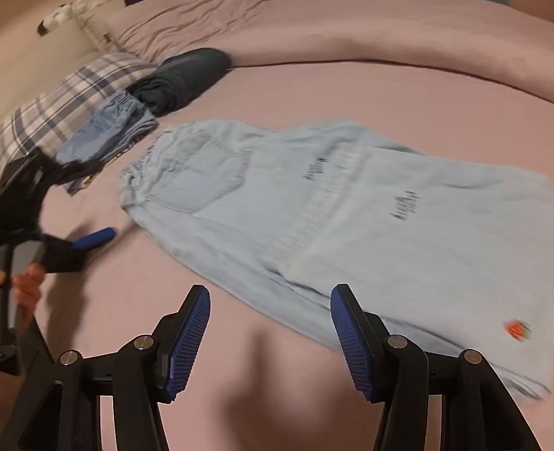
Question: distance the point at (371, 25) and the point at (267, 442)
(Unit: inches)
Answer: 22.1

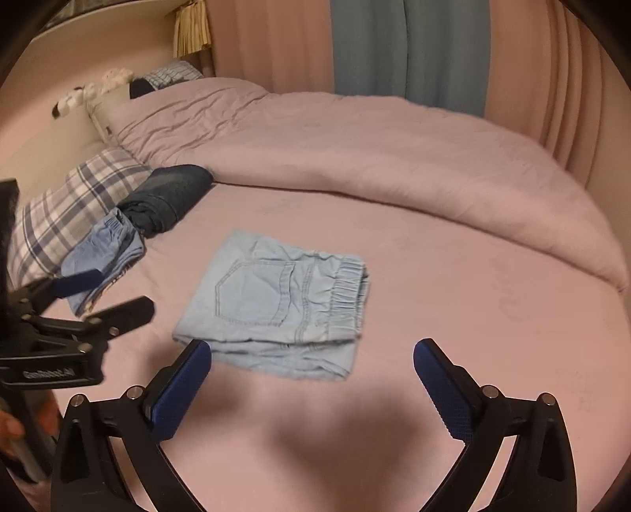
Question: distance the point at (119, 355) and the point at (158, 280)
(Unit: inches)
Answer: 5.8

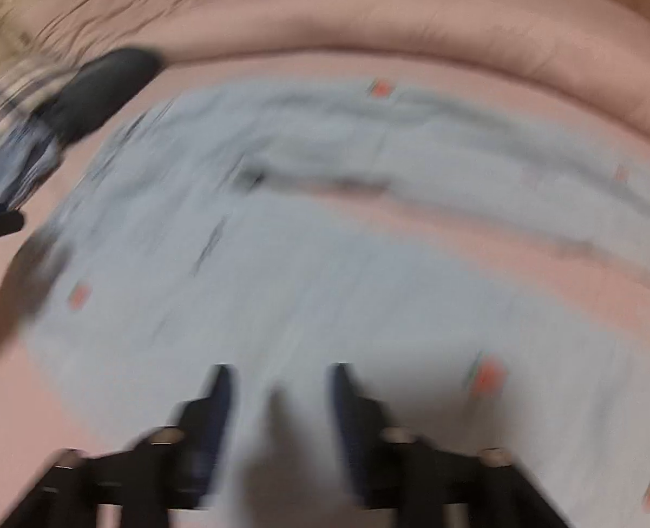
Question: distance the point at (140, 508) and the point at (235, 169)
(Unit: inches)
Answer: 8.3

